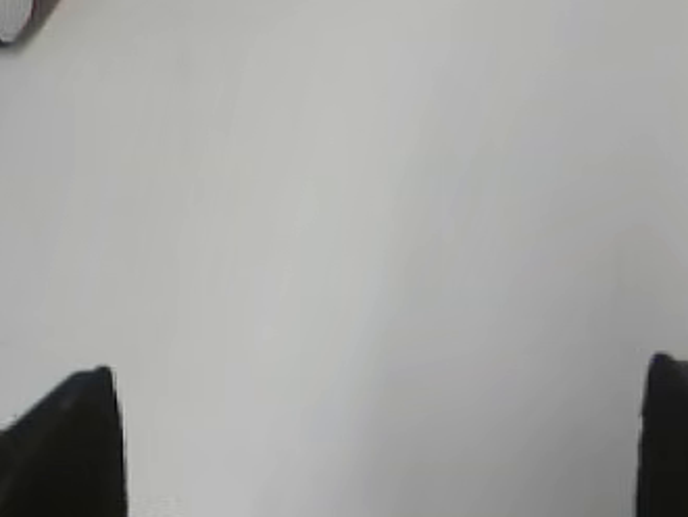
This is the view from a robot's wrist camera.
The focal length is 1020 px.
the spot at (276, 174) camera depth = 0.364 m
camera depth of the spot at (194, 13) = 0.390 m
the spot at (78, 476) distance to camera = 0.106 m
